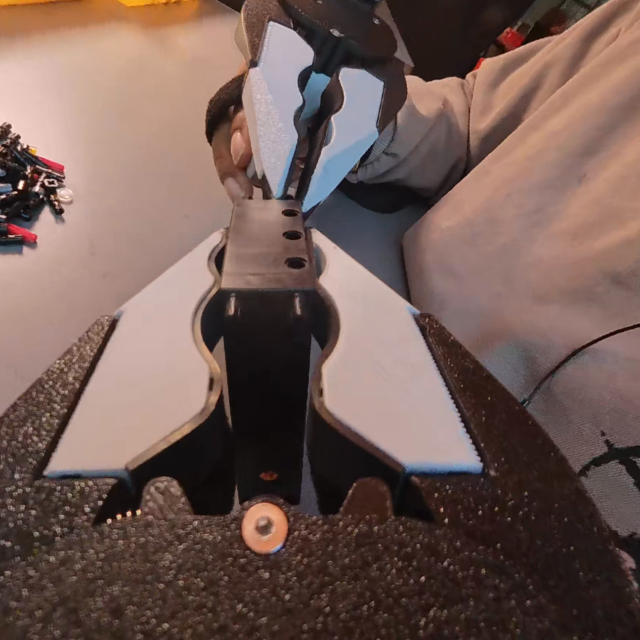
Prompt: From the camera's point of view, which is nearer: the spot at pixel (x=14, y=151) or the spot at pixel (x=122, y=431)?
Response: the spot at pixel (x=122, y=431)

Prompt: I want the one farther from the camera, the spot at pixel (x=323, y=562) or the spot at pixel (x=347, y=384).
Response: the spot at pixel (x=347, y=384)

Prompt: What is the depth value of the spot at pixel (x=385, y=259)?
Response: ~0.355 m

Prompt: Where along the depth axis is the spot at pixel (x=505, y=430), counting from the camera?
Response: ~0.076 m

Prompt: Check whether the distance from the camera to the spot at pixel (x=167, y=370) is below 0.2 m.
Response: yep

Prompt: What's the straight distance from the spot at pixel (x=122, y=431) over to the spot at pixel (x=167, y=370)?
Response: ~0.015 m

